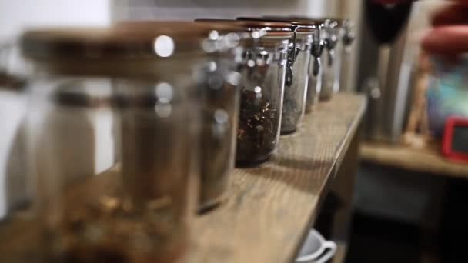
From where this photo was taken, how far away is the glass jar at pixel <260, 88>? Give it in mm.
around 766 mm
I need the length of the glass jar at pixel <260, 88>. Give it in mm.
around 160 mm
